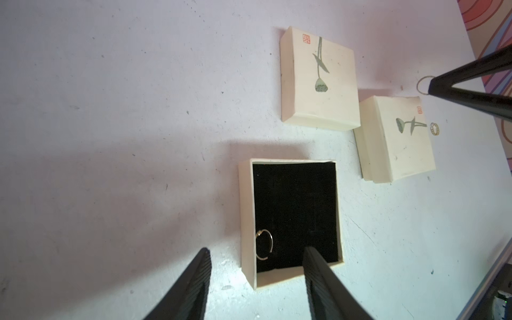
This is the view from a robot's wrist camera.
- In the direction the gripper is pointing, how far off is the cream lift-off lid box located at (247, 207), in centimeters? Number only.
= 4.7
